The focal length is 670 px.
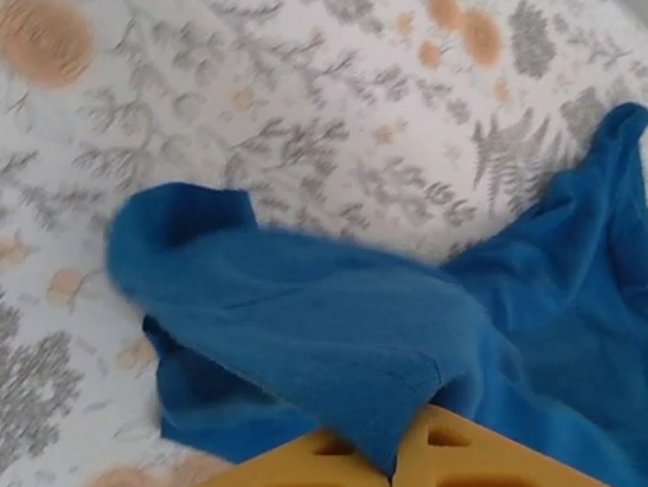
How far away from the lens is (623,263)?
1.756 ft

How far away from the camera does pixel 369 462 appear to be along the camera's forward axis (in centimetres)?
7.7

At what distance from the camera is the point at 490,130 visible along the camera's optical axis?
46.0 centimetres

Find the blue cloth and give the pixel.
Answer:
[352,331]

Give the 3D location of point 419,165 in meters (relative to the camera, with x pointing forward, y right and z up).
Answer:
(0.419, 0.062, 0.050)

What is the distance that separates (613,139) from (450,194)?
0.20 meters

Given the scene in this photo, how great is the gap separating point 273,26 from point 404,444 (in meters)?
0.31

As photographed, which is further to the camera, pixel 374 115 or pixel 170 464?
pixel 374 115

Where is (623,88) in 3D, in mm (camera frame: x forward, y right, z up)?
(571, 271, 140)

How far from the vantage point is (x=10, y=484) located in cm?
28.1

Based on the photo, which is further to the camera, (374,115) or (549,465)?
(374,115)

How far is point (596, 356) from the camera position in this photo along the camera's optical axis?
0.51 meters

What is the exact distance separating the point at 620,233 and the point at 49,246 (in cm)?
43.2

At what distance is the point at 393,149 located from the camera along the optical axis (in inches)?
15.97

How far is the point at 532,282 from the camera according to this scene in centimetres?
45.1

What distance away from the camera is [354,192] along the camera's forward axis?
387 millimetres

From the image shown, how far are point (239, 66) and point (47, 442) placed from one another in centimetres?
19.5

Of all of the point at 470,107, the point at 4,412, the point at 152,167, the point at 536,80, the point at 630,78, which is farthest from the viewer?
the point at 630,78
